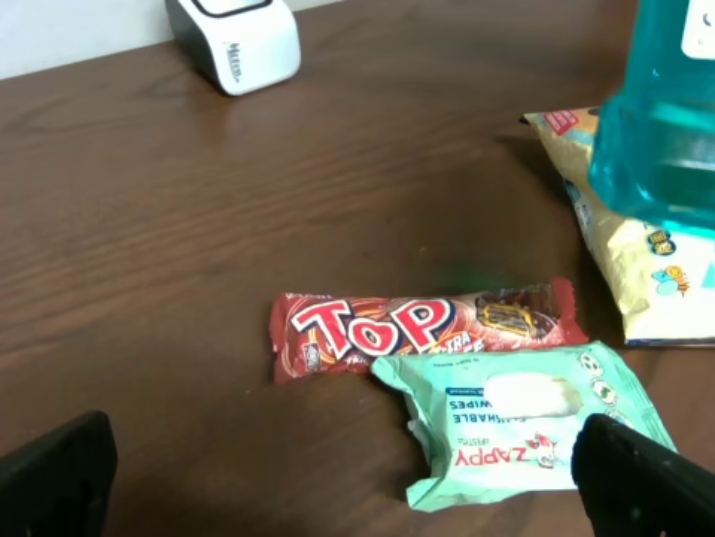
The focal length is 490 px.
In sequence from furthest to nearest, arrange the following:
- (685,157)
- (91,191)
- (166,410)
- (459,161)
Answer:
(459,161) → (91,191) → (166,410) → (685,157)

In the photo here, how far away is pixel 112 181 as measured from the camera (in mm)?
355

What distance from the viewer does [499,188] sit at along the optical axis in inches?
14.49

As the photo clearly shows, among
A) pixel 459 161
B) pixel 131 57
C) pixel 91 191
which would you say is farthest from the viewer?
pixel 131 57

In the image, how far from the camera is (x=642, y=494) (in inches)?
2.95

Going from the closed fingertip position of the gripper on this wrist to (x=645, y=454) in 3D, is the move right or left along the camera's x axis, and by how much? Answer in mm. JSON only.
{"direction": "right", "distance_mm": 49}

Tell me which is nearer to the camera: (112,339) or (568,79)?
(112,339)

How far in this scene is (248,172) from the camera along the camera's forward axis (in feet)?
1.210

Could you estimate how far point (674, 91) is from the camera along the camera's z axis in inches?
5.14

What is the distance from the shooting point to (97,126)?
1.319 ft

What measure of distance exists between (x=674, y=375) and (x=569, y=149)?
6.20 inches

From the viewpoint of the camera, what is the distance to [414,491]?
0.203 m

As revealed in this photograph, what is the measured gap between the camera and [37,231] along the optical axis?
0.315m

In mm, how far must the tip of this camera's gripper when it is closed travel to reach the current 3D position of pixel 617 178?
106

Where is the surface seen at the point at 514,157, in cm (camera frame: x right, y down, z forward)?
(12.8, -9.0, 39.8)

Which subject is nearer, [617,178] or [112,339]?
[617,178]

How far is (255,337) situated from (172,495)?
89 millimetres

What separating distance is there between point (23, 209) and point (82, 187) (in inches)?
1.64

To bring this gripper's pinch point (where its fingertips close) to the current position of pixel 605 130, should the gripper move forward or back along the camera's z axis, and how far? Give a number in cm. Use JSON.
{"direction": "forward", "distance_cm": 4.8}

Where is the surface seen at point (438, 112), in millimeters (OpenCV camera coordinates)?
(73, -140, 438)

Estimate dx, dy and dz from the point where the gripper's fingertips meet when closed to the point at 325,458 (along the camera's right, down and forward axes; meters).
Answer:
(-0.011, 0.056, 0.132)

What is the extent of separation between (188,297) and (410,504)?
169 mm

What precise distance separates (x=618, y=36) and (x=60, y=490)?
0.682 metres

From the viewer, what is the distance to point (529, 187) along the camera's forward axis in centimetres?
37.1

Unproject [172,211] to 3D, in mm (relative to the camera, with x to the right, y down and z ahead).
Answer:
(-130, -40, 335)

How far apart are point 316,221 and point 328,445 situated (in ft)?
0.514

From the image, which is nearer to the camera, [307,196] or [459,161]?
[307,196]
